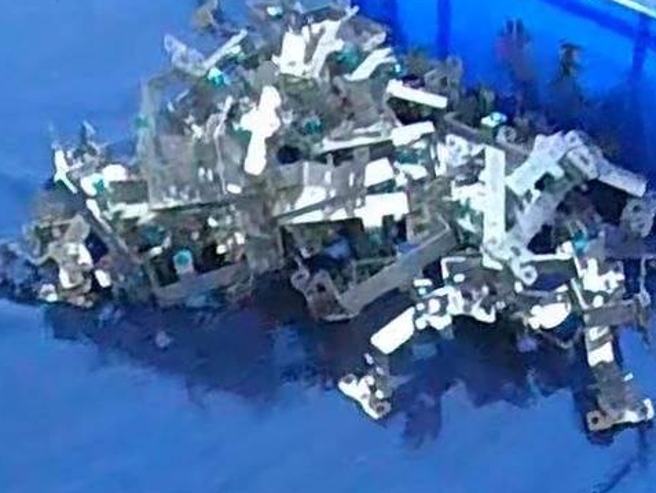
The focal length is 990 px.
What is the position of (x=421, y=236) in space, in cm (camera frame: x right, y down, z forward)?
(5.2, -0.6, 55.0)

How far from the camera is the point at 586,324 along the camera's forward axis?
0.507 meters

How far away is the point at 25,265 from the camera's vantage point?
594 mm

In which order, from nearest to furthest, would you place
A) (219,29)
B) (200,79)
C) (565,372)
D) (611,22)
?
(565,372)
(611,22)
(200,79)
(219,29)

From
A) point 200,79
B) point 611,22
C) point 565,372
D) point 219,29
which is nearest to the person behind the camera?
point 565,372

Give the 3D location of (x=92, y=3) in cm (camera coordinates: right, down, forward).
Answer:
(-19.4, -20.0, 82.1)

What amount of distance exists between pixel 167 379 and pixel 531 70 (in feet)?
0.976

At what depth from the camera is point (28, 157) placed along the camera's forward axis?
69.2cm

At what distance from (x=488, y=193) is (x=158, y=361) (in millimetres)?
205

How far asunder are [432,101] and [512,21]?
0.254 ft

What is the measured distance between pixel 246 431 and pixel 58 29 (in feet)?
1.379

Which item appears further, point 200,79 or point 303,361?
point 200,79

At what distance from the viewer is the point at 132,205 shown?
1.898ft

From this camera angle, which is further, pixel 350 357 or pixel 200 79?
pixel 200 79

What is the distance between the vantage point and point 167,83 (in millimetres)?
621

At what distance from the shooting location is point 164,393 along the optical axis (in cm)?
55.1

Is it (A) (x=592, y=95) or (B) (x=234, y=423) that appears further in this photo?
(A) (x=592, y=95)

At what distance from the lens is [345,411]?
1.745 feet

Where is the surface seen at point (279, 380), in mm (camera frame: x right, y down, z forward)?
(-26, 72, 543)

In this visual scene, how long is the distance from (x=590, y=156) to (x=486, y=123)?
2.61 inches

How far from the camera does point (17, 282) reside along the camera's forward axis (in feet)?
1.952

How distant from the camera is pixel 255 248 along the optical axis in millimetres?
558

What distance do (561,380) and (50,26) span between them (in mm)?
520
